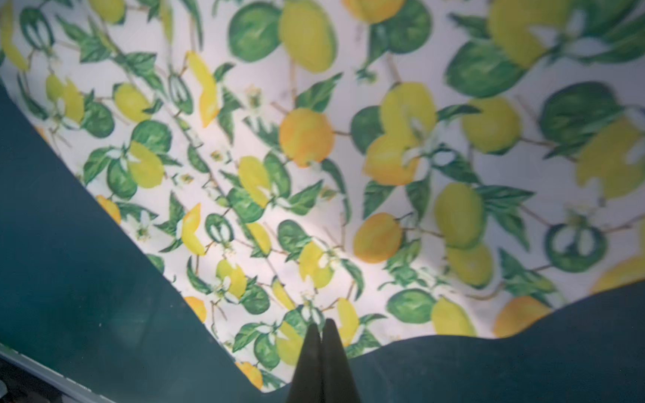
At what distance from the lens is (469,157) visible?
4.07 inches

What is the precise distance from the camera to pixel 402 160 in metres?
0.109

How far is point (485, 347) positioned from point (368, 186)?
0.099 metres

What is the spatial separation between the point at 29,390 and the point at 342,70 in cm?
45.9

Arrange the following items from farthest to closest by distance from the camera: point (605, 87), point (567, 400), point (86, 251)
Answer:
point (86, 251) > point (567, 400) > point (605, 87)

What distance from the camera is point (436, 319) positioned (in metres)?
0.131

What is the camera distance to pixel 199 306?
0.163m

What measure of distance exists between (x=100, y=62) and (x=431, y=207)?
177mm

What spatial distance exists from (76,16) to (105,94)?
3.4 cm

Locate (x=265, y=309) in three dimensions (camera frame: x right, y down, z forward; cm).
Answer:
(-3.5, 6.1, 15.3)

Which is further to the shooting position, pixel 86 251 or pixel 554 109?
pixel 86 251

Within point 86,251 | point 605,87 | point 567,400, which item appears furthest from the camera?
point 86,251

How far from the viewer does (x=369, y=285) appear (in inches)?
5.27

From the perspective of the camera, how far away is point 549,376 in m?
0.128

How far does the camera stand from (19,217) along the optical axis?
20.0cm

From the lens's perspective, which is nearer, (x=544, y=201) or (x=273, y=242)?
(x=544, y=201)

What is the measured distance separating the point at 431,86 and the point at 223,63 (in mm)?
89

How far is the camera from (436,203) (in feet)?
0.369

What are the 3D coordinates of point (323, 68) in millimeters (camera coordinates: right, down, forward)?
(0, -52, 102)

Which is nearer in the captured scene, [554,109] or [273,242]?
[554,109]

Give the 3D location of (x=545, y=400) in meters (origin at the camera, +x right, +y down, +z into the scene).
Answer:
(0.112, 0.094, 0.132)

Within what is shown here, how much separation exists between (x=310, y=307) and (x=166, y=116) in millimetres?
124

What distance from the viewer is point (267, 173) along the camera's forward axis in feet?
0.407
